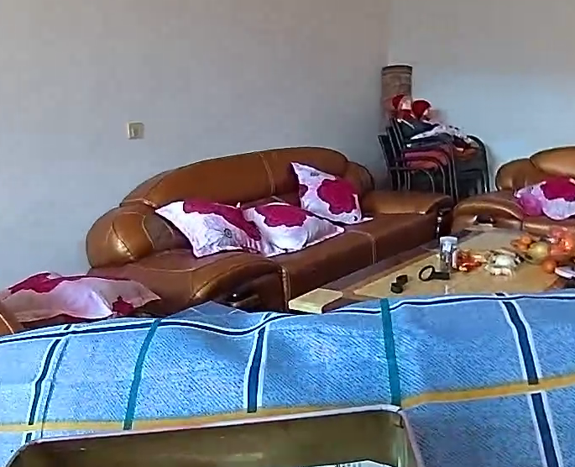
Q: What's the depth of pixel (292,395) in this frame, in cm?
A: Close to 27.3 centimetres.
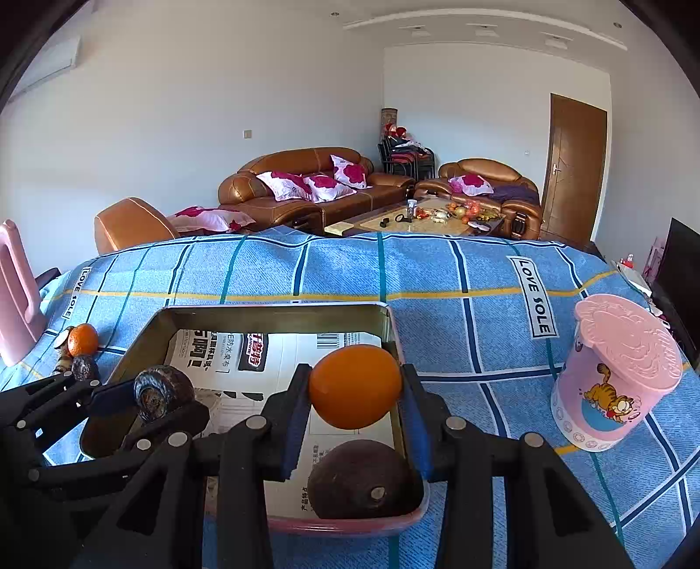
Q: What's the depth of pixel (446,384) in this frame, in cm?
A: Close to 19.0 centimetres.
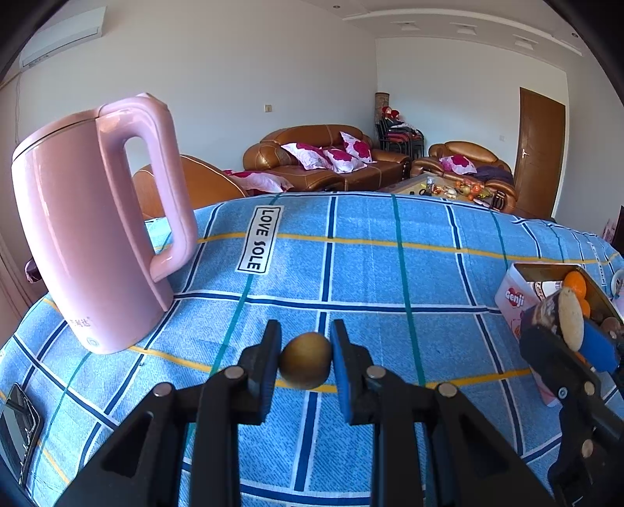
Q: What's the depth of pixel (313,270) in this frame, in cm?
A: Close to 24.2 centimetres.
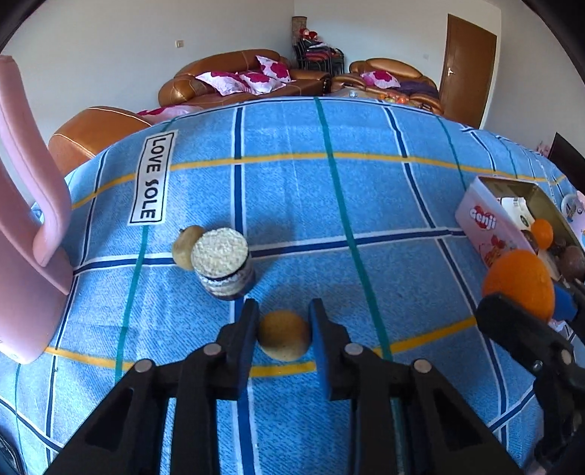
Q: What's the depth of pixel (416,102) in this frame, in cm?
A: Close to 227.7 centimetres.
